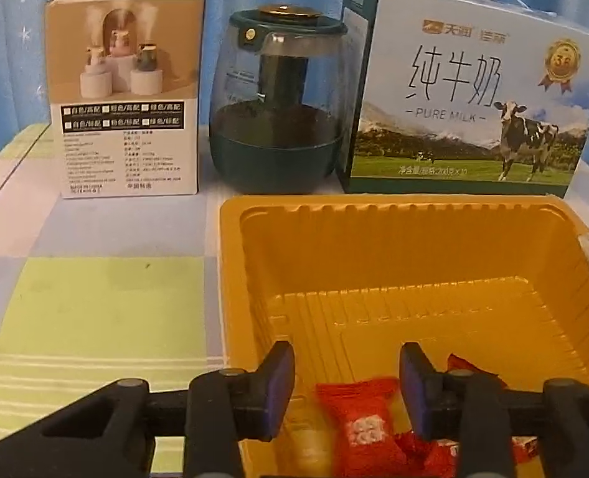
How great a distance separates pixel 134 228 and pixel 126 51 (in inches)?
5.73

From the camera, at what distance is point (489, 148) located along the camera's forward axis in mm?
435

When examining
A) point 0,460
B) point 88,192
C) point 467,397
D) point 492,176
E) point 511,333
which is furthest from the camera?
point 492,176

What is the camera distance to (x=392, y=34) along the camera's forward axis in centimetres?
35.8

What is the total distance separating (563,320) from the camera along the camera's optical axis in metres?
0.311

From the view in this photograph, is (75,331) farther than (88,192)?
No

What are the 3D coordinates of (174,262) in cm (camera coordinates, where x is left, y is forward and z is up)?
(9.2, 34.7, -1.8)

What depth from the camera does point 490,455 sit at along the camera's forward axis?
2.53 inches

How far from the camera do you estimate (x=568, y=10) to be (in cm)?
49.7

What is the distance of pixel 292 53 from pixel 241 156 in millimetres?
98

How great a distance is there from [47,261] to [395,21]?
13.49 inches

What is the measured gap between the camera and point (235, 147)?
393 mm

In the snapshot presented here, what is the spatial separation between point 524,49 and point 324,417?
0.367m

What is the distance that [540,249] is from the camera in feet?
1.110

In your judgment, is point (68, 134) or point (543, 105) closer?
point (68, 134)

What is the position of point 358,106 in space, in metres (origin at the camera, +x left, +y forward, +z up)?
(-0.055, 0.398, 0.117)

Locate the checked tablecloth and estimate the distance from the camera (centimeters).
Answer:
[101, 306], 30.3 centimeters

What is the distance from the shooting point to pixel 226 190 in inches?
16.93
